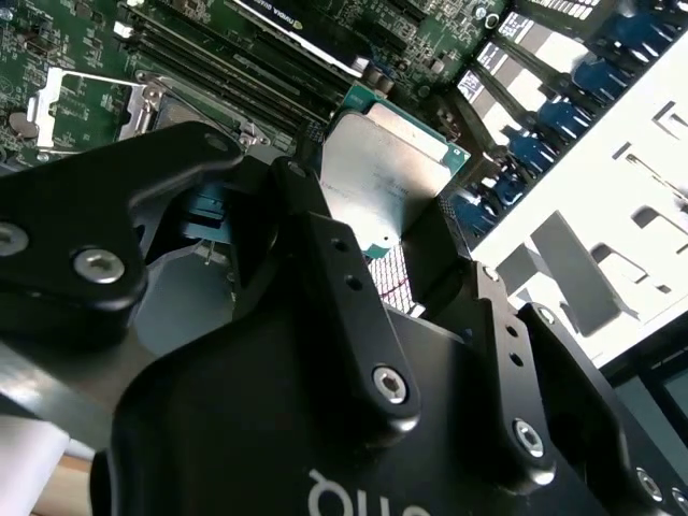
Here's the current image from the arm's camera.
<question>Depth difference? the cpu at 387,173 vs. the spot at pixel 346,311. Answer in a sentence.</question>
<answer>I'd say 7 centimetres.</answer>
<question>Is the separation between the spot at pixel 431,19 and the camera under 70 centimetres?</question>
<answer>Yes</answer>
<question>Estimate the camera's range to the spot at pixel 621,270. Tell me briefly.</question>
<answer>Around 40 centimetres.</answer>
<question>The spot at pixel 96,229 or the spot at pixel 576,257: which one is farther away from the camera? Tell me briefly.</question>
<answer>Farther: the spot at pixel 576,257</answer>
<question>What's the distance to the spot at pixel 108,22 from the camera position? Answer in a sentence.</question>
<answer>It's roughly 28 centimetres from the lens.</answer>
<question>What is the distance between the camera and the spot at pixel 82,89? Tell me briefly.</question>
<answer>Roughly 31 centimetres from the viewpoint.</answer>
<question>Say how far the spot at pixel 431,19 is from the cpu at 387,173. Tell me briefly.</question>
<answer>18 centimetres or so.</answer>
